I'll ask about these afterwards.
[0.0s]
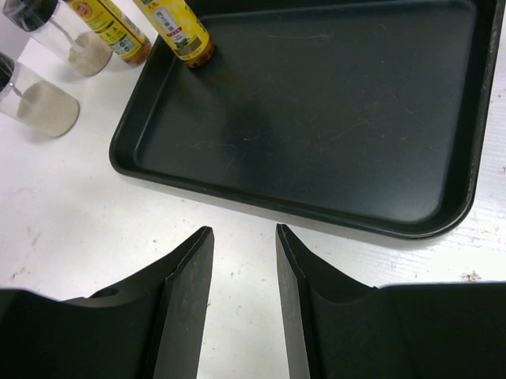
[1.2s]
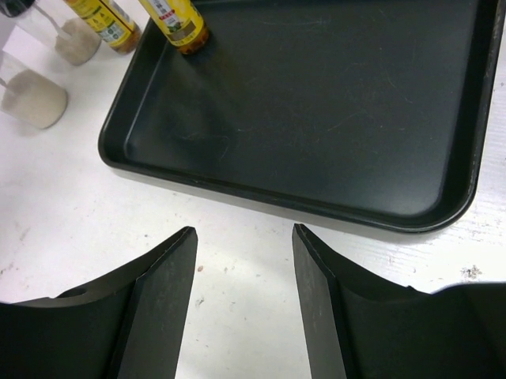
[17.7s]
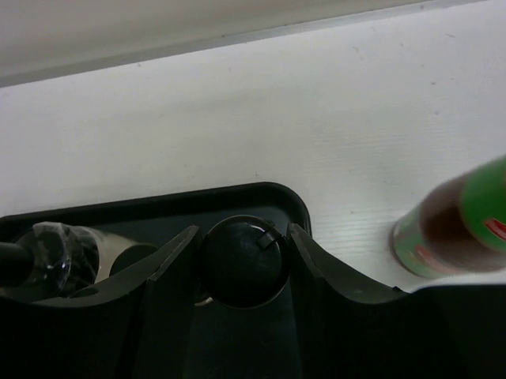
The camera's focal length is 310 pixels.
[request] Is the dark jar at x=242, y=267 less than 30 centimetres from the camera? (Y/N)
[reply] Y.
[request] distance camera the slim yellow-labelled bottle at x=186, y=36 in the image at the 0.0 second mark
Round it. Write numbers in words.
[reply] Thirty-two centimetres.
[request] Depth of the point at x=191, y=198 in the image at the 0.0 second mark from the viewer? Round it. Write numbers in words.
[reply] Thirty-one centimetres.
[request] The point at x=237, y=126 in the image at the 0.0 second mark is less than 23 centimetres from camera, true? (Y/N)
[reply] N.
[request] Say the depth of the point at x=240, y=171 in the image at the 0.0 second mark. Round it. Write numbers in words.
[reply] Thirty centimetres.
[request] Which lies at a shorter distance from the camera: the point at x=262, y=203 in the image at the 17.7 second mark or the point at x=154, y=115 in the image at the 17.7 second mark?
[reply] The point at x=262, y=203 in the image at the 17.7 second mark.
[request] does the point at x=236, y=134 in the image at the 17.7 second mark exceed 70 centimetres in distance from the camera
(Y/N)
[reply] N.
